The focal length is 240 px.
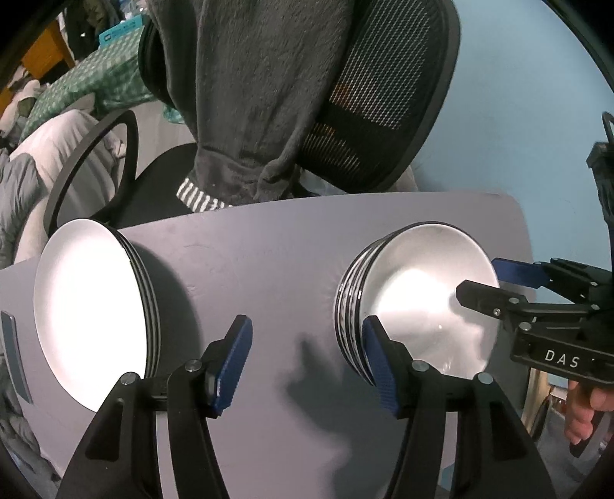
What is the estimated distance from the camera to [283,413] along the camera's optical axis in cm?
17.6

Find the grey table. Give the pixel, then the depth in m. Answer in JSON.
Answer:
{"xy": [269, 261], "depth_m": 0.193}

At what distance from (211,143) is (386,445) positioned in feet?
1.68

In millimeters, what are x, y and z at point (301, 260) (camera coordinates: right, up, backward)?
(-4, -1, -197)

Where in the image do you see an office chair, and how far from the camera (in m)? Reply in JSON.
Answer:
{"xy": [383, 96], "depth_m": 0.191}

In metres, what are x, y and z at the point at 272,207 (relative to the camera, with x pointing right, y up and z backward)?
(-0.029, 0.044, -0.200)

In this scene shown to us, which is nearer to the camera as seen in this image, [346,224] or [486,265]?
[486,265]

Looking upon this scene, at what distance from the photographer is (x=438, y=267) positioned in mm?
147

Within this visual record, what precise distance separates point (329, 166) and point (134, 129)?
39.2 cm

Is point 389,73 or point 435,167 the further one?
point 435,167

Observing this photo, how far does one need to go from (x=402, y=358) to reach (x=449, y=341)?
0.306 feet

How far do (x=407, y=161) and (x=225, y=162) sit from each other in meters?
0.32

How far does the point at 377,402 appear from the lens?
0.619 ft

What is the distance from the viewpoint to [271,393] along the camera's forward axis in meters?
0.18

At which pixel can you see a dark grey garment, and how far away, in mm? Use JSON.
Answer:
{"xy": [260, 96], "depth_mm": 251}

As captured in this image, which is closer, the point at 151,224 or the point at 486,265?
the point at 486,265

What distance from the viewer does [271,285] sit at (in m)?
0.19

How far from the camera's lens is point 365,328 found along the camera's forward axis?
0.357 ft

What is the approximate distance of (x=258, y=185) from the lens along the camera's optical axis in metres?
0.38

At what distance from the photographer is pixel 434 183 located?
48.1 cm
